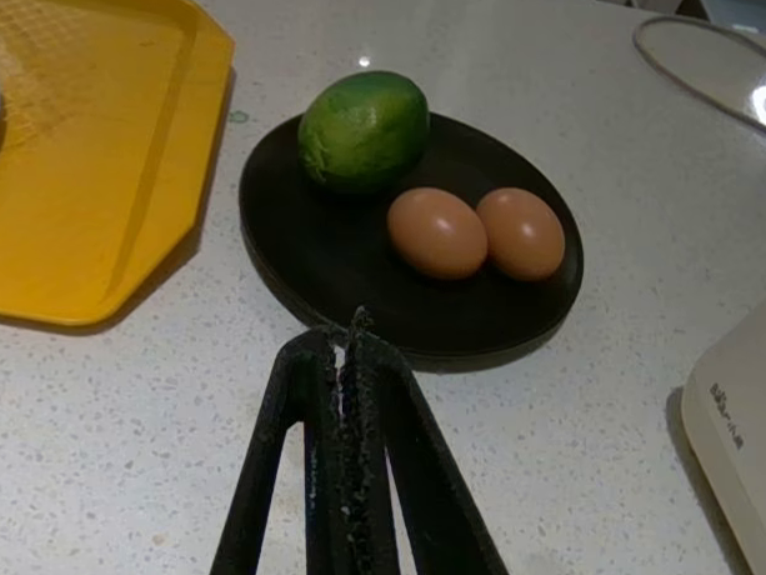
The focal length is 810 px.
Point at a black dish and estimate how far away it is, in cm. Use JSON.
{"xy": [331, 266], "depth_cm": 44.7}
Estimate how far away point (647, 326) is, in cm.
47.3
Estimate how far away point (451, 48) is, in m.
0.60
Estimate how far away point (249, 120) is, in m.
0.52
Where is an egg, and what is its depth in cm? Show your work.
Pixel: (436, 229)
Edge pixels: (396, 200), (479, 268)
Apparent span = √((479 - 396)² + (268 - 200)²) = 107 px
Actual span ≈ 5.8 cm
Distance from the camera = focal length · actual span / apparent span = 810 · 5.8 / 107 = 43.9 cm
